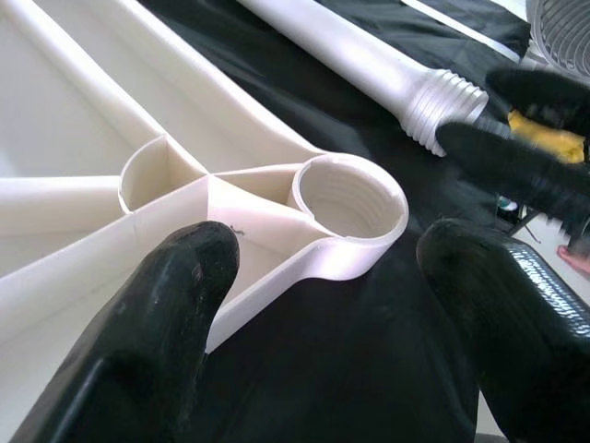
Which is farther away in this picture, pixel 475,36 or pixel 363,48?
Answer:
pixel 475,36
depth of pixel 251,224
In cm, please. Round it. Don't use digits.
Answer:
seventeen centimetres
In terms of distance from the camera, does pixel 197,256 exceed pixel 274,35?
Answer:
nope
Please determine how far apart pixel 363,48 and pixel 475,36 are. In cm, please. Round it. Don't use digits.
Answer:
twenty-three centimetres
Is the distance from the camera to pixel 178,72 greater than the distance to pixel 102,240?
Answer:
yep
Distance from pixel 102,240 to pixel 178,72? In cm, please. Round it. Don't use digits.
Answer:
twelve centimetres
